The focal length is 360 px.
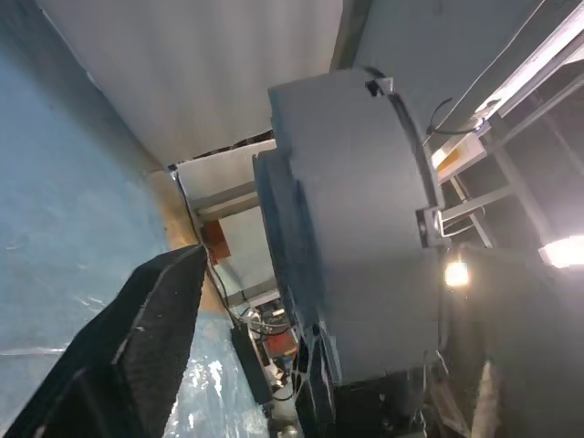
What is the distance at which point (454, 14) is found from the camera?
36.9cm

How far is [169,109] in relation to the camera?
739mm

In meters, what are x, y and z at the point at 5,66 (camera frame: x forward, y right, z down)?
(0.310, -0.252, -0.137)

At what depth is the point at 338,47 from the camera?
0.706m

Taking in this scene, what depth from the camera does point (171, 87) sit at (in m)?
0.677

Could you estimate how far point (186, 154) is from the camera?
0.923 meters

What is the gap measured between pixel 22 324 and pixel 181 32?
0.517 meters

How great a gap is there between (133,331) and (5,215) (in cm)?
22.3

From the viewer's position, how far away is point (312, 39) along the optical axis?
26.97 inches

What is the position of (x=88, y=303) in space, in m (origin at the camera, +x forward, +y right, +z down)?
(0.280, -0.162, 0.064)

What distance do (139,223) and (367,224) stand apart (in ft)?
1.650

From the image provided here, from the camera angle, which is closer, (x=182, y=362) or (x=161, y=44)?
(x=182, y=362)

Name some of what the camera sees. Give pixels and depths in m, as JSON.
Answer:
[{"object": "can", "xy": [356, 227], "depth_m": 0.087}]

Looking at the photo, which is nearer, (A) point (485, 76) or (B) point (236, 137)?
(A) point (485, 76)

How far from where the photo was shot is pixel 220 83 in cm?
71.9

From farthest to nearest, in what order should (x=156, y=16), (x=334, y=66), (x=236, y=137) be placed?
(x=236, y=137), (x=334, y=66), (x=156, y=16)

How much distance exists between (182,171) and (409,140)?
1011 millimetres

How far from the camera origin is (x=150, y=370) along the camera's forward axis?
2.66 inches
